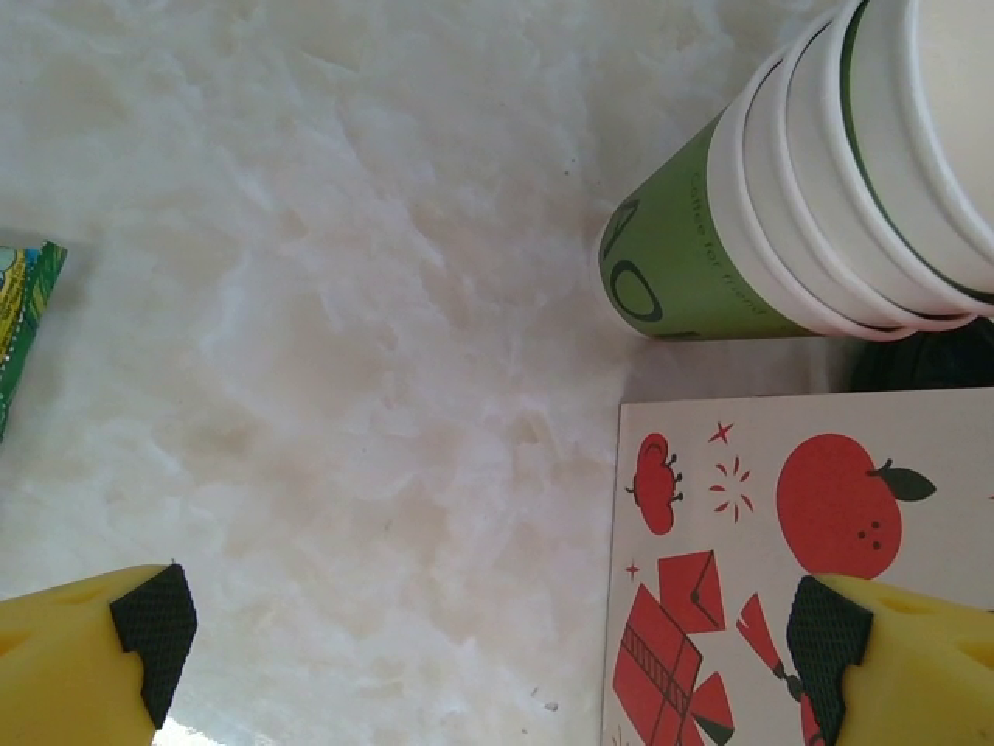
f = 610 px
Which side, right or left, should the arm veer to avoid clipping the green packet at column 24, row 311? Right.
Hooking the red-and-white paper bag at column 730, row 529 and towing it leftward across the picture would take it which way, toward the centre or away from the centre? Toward the centre.
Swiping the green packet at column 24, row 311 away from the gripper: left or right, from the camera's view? Left.
